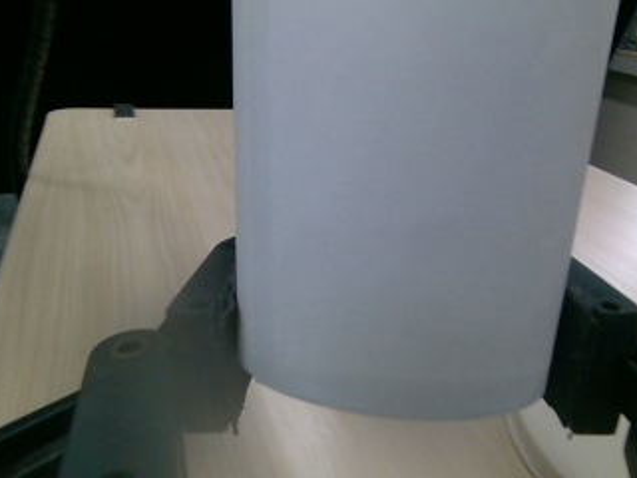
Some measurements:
Prompt: Work out how far the cup at pixel x=401, y=200 is from the camera's viewpoint. [inches] Just the number.
Response: 2.2

Prompt: How far is the point at x=297, y=247 located from the cup at pixel x=401, y=200, in inches? Just the number.
Response: 0.7

Prompt: Is the camera closer to the point at x=297, y=247 than to the point at x=317, y=429? Reply YES or NO.
Response: YES.

Prompt: How far are the point at x=415, y=359 and the point at x=632, y=441 from each other, in inches? Just the number.
Response: 1.6

